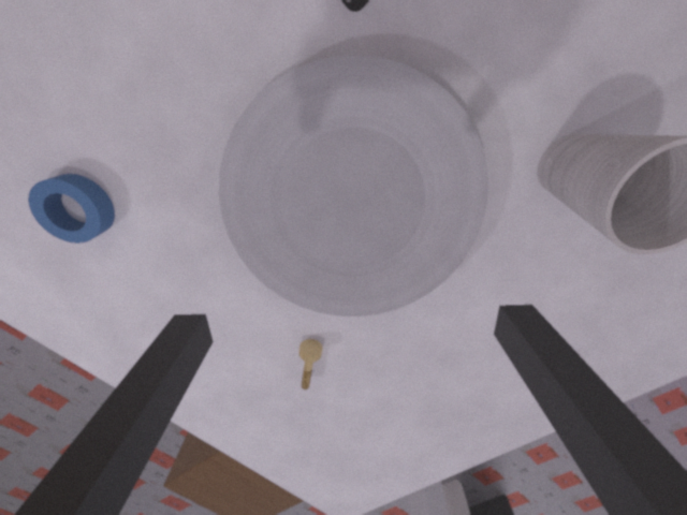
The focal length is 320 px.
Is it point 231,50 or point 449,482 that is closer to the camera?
point 231,50

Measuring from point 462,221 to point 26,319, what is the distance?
438mm

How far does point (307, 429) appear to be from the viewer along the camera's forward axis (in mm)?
411

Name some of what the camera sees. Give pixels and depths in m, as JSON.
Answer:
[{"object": "bolt", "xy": [309, 355], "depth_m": 0.321}, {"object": "cup", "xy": [640, 201], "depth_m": 0.216}]

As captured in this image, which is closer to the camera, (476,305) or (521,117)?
(521,117)

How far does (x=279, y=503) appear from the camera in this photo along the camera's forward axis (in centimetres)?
152.3

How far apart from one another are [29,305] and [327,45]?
14.74 inches

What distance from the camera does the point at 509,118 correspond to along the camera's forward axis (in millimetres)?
241

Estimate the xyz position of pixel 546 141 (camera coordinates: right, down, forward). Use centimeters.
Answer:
(15.6, -8.9, 24.8)

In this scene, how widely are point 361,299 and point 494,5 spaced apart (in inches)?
9.30

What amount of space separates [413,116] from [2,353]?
216.8 centimetres

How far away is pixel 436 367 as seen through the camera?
1.177ft

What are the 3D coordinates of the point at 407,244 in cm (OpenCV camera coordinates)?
(5.6, -1.2, 28.5)

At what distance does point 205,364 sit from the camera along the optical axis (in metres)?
0.360

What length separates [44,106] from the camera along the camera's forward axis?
0.240 meters

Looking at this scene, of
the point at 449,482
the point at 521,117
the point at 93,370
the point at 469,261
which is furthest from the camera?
the point at 449,482

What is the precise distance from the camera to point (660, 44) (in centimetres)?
21.9

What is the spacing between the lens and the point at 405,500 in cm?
207.9
